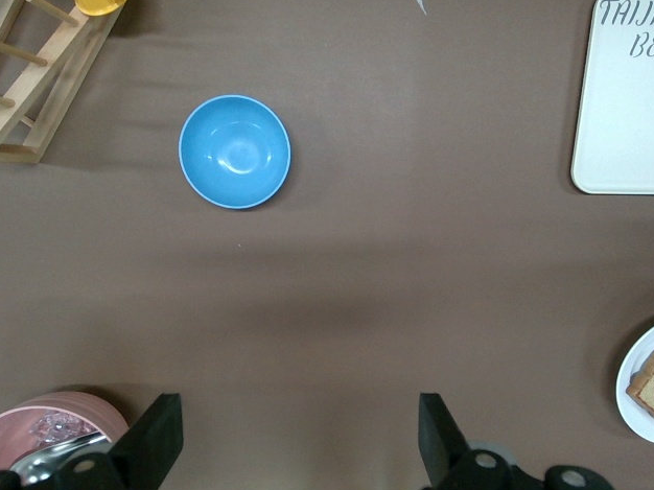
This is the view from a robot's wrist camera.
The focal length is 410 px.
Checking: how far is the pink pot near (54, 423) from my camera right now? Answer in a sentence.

It's about 0.573 m away.

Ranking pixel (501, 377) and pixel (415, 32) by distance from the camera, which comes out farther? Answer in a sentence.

The more distant is pixel (501, 377).

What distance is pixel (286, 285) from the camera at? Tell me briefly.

Depth: 0.577 m.

